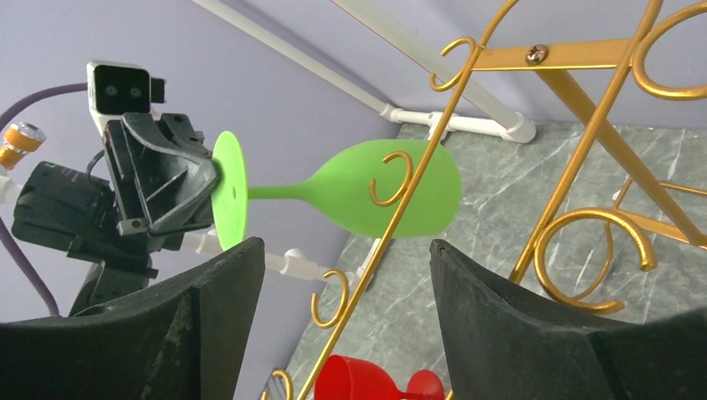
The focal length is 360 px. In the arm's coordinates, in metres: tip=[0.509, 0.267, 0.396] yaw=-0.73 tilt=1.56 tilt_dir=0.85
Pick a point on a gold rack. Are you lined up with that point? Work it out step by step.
Gold rack: at (617, 54)
Where the gripper would land if lowered vertically: (669, 383)
Gap right in the image ≈ 0.109 m (as if seen from straight overhead; perspective puts the point's pixel left of the landing spot)
Gap up in the image ≈ 0.044 m
Image right, in the arm's axes = (cos(yaw), sin(yaw)) = (cos(-0.73), sin(-0.73)) = (0.745, -0.667)
Image up, in the arm's axes = (-sin(yaw), cos(yaw)) = (0.667, 0.745)
Move = gap right × image right + gap up × image up = 0.109 × (0.745, -0.667) + 0.044 × (0.667, 0.745) = (0.111, -0.040) m
Goal = tip + move = (0.509, 0.267) + (0.111, -0.040) = (0.620, 0.227) m
Distance to move = √(0.111² + (-0.040)²) = 0.118 m
Lined up (within 0.02 m)? 0.118 ≥ 0.02, so no
